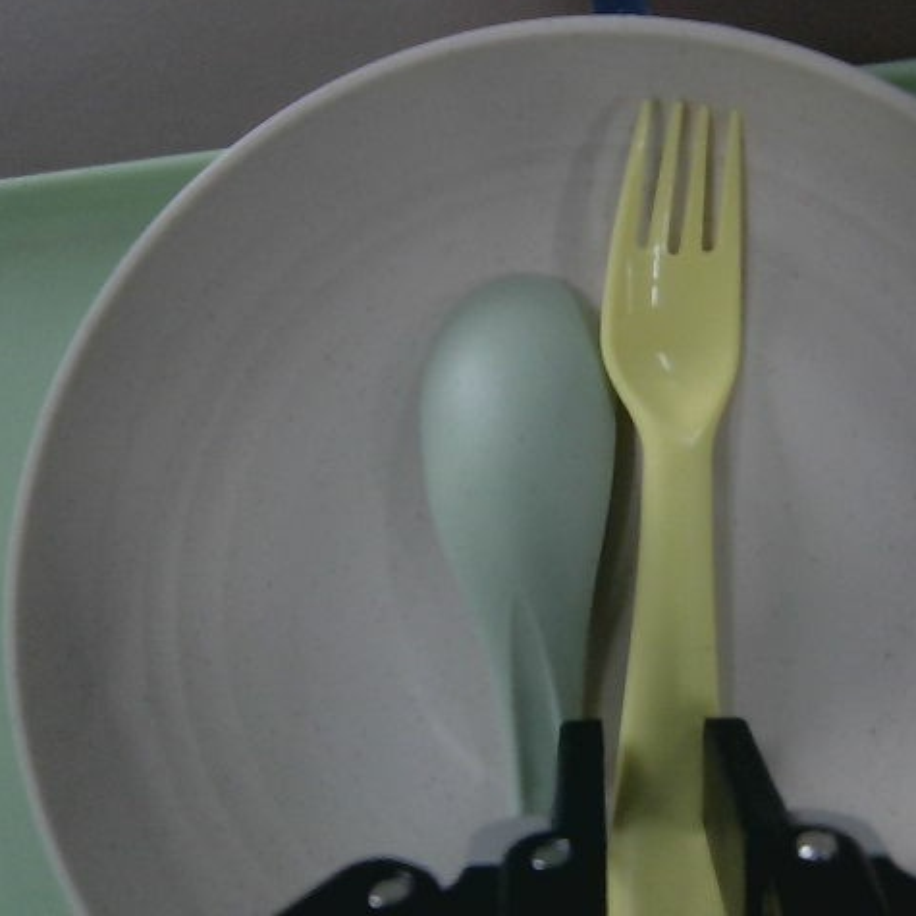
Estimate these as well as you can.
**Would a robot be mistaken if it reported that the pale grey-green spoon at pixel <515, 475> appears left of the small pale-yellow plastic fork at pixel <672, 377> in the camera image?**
no

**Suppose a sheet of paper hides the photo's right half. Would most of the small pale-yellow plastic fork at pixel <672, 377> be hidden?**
yes

